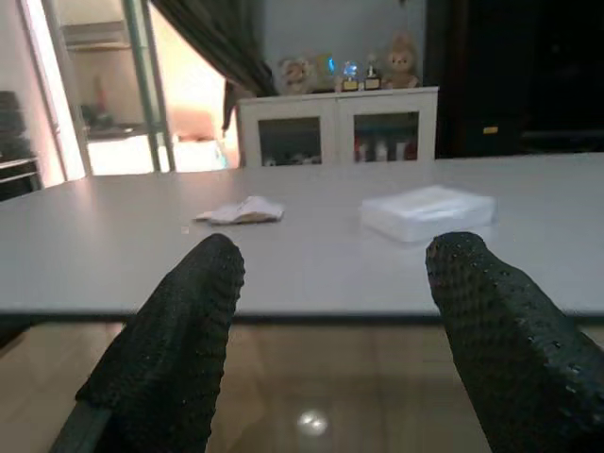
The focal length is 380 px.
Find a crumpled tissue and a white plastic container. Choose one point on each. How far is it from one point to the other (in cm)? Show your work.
Crumpled tissue: pixel (241, 211), depth ≈ 55.7 cm
White plastic container: pixel (427, 209), depth ≈ 44.3 cm
Offset across the image ≈ 23.6 cm
Depth offset = 55.7 - 44.3 = 11.4 cm
Straight-line distance = √(offset across the image² + depth offset²) = √(23.6² + 11.4²) = 26.2 cm
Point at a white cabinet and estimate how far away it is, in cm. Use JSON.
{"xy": [340, 128], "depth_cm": 125.5}
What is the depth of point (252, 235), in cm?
49.9
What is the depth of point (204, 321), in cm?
7.3
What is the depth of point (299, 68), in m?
1.376
